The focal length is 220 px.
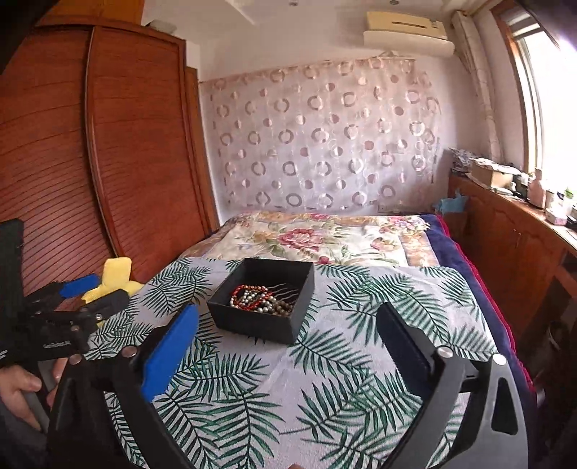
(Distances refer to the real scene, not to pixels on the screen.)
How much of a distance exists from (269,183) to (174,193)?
1225mm

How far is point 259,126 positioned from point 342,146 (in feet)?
2.760

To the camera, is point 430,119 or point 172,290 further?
point 430,119

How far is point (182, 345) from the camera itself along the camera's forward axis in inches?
3.61

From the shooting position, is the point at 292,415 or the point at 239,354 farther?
the point at 239,354

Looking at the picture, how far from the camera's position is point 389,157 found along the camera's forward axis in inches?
71.94

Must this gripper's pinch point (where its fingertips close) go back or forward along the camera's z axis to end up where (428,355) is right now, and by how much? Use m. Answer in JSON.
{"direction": "back", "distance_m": 0.067}

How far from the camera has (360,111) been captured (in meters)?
1.710

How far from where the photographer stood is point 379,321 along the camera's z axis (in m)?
0.106

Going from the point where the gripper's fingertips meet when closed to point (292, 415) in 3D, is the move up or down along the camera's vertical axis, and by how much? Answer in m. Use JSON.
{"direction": "down", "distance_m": 0.150}

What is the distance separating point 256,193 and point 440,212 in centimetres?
182.0

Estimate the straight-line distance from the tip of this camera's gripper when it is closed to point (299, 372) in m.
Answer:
0.168

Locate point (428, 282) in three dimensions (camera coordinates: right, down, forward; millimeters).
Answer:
(264, 73, 350)

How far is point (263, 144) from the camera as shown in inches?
81.98

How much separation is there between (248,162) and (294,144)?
52.8 centimetres

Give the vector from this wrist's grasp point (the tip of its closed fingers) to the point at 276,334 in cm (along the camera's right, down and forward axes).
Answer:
(-1.6, 8.6, 15.1)

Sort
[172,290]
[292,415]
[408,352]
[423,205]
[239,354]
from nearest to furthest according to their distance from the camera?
[408,352]
[292,415]
[239,354]
[172,290]
[423,205]

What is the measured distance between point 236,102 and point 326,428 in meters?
2.479

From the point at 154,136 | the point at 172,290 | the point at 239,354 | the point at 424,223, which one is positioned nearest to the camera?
the point at 239,354

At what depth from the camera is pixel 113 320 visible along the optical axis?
338 mm

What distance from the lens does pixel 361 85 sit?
5.197ft

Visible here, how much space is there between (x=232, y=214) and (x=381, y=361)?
2.448 meters

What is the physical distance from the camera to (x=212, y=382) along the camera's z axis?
0.764ft

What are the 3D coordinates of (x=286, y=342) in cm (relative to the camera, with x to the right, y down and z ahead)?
(-0.1, 13.5, 28.3)

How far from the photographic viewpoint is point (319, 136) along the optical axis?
1.920 metres

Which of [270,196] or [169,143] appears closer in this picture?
[169,143]

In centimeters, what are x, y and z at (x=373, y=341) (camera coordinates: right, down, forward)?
(11.7, 13.3, 26.6)
